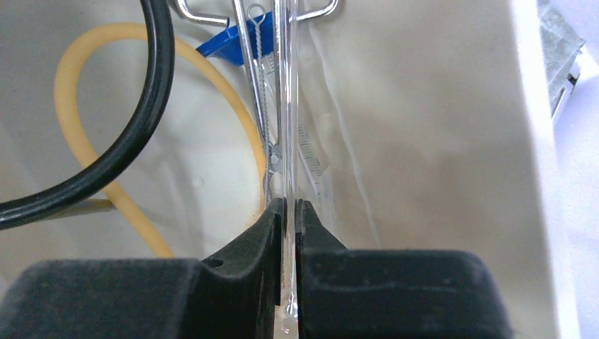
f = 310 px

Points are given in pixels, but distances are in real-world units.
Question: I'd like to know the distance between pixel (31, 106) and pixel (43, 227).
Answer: roughly 66 mm

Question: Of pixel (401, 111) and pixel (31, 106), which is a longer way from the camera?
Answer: pixel (31, 106)

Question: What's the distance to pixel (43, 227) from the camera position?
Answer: roughly 170 mm

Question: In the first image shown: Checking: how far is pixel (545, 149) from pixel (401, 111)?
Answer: roughly 56 mm

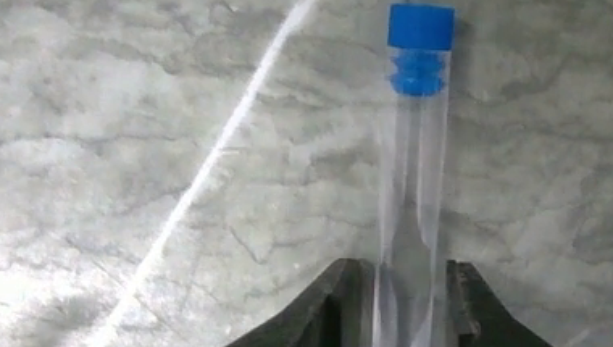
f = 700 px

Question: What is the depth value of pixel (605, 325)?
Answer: roughly 155 mm

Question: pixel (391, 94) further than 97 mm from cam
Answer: yes

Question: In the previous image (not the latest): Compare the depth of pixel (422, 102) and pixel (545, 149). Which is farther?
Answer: pixel (422, 102)

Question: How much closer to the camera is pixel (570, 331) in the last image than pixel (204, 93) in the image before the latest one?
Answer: 35 mm

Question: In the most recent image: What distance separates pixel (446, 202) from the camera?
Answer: roughly 149 mm

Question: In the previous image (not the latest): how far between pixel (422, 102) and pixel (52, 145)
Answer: roughly 192 mm

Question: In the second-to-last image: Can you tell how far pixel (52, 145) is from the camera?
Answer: roughly 167 mm

